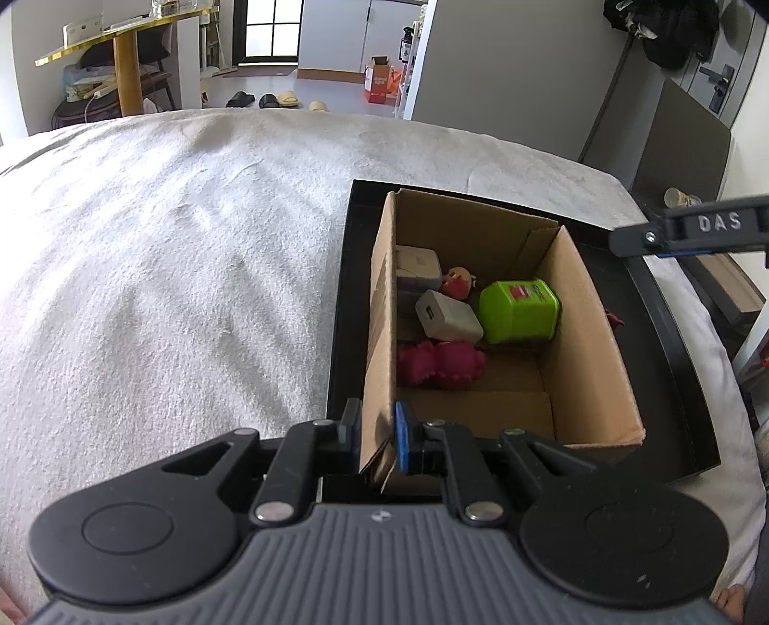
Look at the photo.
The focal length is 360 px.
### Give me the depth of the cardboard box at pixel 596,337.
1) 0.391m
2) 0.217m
2) 0.217m

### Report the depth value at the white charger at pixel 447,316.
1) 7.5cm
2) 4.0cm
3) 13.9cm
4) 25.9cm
4) 25.9cm

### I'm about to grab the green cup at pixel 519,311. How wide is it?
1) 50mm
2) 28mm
1) 50mm

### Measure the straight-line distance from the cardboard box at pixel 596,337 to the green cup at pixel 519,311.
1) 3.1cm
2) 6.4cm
2) 6.4cm

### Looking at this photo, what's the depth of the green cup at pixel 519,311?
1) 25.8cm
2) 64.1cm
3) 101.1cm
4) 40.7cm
1) 25.8cm

